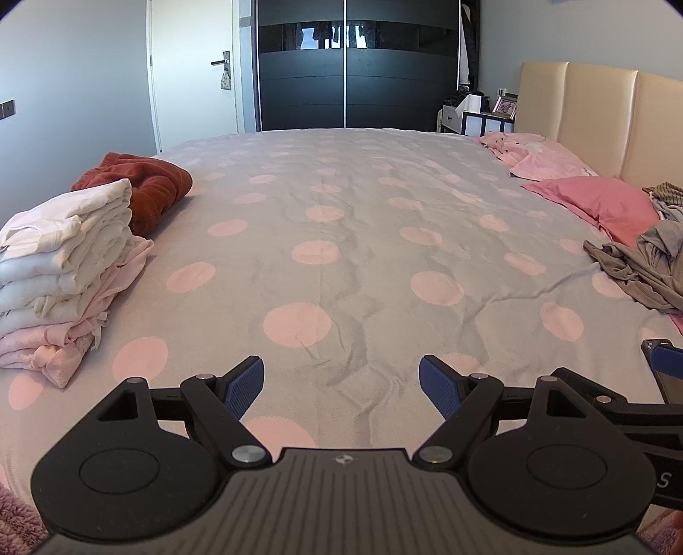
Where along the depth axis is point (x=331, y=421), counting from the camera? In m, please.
0.238 m
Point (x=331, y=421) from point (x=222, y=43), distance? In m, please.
2.653 m
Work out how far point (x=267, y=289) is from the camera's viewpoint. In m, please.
0.377 m
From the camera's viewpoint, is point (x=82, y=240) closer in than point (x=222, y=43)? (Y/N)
Y
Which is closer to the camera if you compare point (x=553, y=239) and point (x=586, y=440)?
point (x=586, y=440)
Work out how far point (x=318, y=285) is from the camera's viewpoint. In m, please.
0.386 m
